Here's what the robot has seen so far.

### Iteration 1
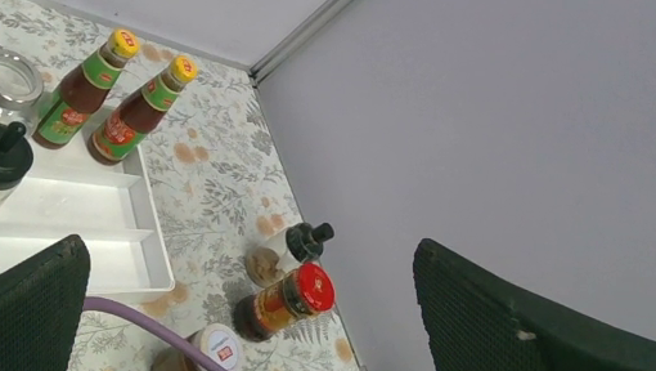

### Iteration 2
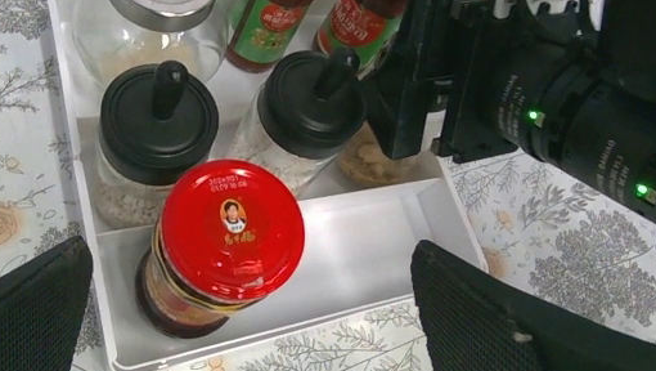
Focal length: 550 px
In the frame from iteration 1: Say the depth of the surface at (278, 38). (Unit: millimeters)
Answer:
1133
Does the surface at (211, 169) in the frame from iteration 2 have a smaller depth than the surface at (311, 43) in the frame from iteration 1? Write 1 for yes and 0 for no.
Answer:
1
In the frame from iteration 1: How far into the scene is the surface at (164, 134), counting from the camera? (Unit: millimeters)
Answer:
840
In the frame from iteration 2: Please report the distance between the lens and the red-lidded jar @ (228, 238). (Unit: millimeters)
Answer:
237
